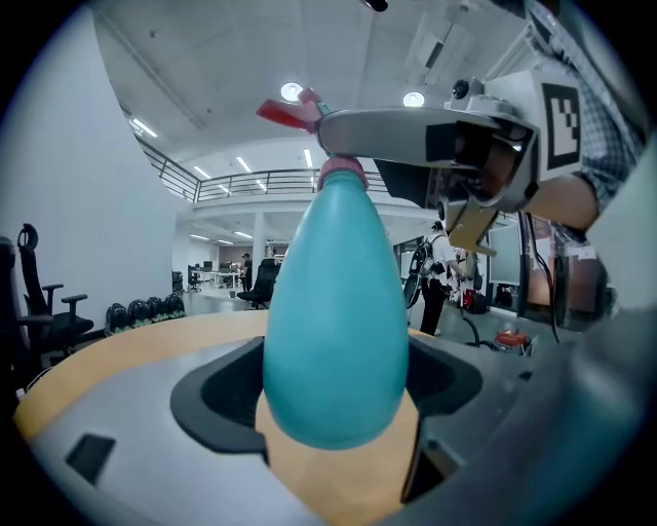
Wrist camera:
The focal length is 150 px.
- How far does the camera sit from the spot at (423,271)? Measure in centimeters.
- 135.0 cm from the camera.
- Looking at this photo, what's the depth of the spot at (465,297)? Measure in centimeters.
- 266.9 cm from the camera.
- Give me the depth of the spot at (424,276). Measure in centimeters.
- 135.2 cm from the camera.
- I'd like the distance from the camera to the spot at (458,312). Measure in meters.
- That's 2.615 m.
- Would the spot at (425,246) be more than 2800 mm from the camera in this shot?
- no
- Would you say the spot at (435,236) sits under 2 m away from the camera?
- yes
